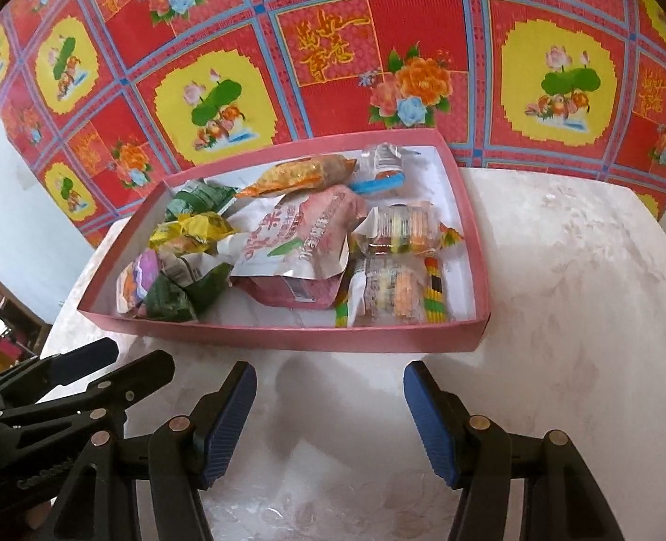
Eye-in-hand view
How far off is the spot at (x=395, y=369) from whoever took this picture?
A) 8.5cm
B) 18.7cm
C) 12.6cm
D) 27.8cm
C)
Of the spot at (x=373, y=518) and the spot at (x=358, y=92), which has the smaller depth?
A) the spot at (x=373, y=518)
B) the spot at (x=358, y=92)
A)
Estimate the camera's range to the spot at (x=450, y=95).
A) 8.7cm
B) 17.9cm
B)
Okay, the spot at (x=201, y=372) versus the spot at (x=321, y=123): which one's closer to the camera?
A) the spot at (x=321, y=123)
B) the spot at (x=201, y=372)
B)
